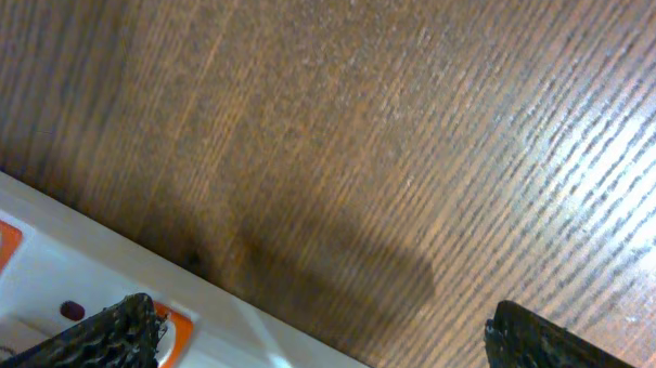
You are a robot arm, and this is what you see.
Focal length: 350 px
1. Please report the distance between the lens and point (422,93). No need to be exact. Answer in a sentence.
The scene depth at point (422,93) is 103mm.
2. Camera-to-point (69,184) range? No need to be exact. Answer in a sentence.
Along the camera's viewing axis, point (69,184) is 115mm out.
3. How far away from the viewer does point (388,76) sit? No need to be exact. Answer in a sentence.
From the viewpoint of this photo, point (388,76) is 103mm away.
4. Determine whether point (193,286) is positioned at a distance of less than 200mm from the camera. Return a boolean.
True
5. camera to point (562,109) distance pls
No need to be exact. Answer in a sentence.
Seen from the camera, point (562,109) lies at a depth of 102mm.
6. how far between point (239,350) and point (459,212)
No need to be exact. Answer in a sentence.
The distance separating point (239,350) and point (459,212) is roughly 78mm.
